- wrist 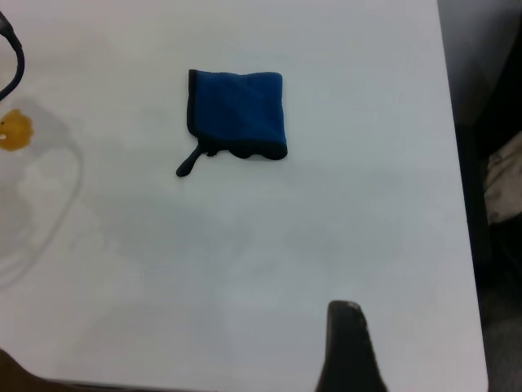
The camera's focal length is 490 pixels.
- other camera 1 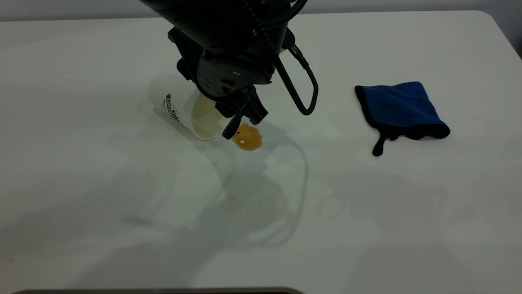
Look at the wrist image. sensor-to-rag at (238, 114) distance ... 57.2 cm
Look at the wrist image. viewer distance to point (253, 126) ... 56.4 cm
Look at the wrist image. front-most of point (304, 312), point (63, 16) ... point (304, 312)
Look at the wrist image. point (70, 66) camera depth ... 60.5 cm
